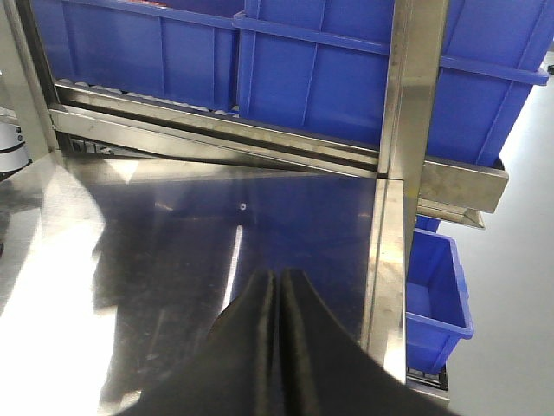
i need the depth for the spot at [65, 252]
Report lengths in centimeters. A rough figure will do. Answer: 50 centimeters
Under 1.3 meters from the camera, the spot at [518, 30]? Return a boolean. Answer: True
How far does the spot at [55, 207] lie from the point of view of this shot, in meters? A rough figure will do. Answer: 0.59 meters
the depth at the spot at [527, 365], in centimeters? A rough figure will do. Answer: 132 centimeters
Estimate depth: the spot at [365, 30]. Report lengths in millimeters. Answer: 640 millimeters
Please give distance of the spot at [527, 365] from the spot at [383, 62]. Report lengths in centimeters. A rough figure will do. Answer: 116 centimeters
